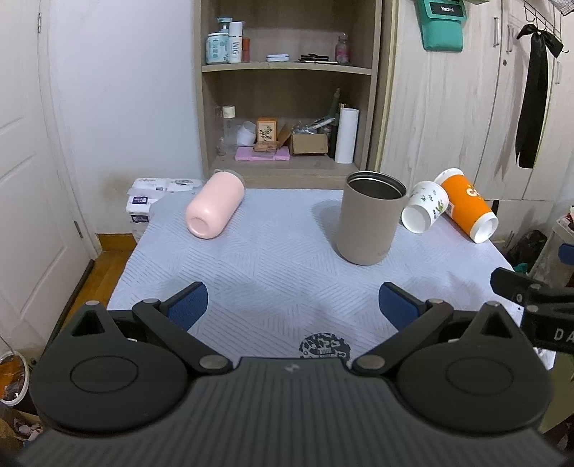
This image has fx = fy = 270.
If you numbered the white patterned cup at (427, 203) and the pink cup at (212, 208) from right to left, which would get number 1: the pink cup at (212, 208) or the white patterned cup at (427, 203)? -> the white patterned cup
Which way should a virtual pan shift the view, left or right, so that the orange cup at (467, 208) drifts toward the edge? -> left
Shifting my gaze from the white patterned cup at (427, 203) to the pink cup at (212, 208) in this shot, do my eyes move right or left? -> left
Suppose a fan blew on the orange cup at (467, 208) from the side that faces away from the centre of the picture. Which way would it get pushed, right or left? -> left
